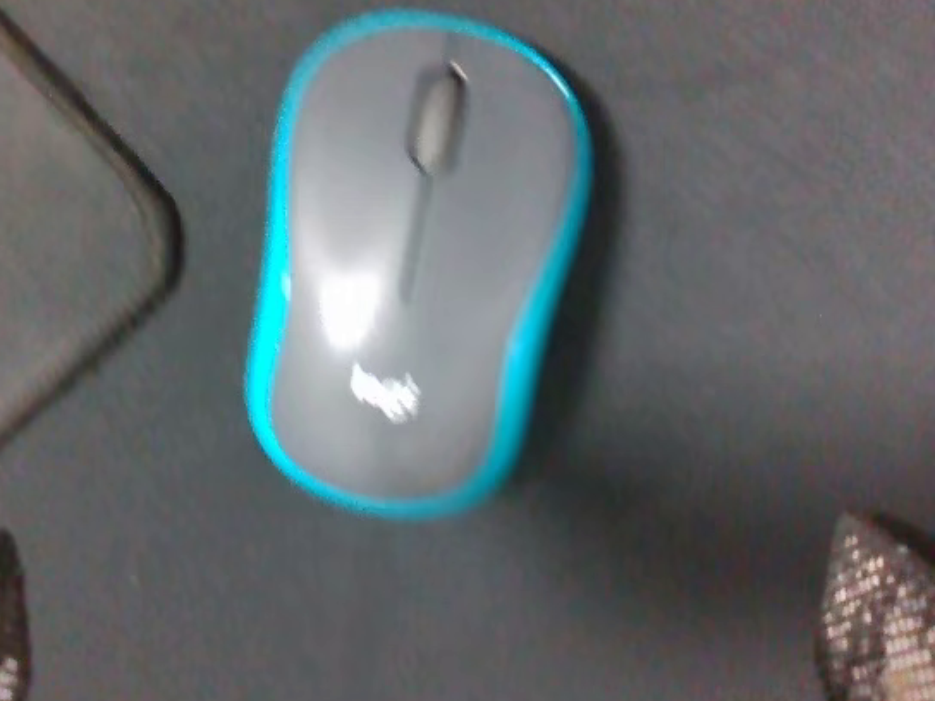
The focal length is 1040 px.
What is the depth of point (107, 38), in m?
0.221
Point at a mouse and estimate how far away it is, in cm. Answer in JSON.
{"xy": [428, 191], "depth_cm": 19.1}
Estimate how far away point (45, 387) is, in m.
0.233
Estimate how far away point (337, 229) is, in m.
0.193
